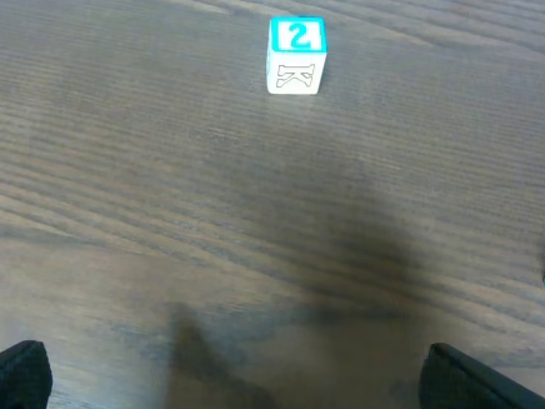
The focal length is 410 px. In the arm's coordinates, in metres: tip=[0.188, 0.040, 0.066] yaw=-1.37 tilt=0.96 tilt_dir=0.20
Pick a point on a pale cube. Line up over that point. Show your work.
Pale cube: at (296, 34)
Spot straight below the gripper: (230, 396)
Gap right in the picture ~ 0.035 m
Gap up in the picture ~ 0.177 m
Picture right, in the arm's axes = (cos(yaw), sin(yaw)) = (cos(-1.37), sin(-1.37)) = (0.199, -0.980)
Picture up, in the arm's axes = (-sin(yaw), cos(yaw)) = (0.980, 0.199)
Move = gap right * picture right + gap up * picture up = 0.035 * (0.199, -0.980) + 0.177 * (0.980, 0.199) = (0.180, 0.001) m
Goal = tip + move = (0.188, 0.040) + (0.180, 0.001) = (0.368, 0.041) m
Length of the move = sqrt(0.180**2 + 0.001**2) = 0.180 m
Already lined up (within 0.02 m)? 0.180 >= 0.02, so no
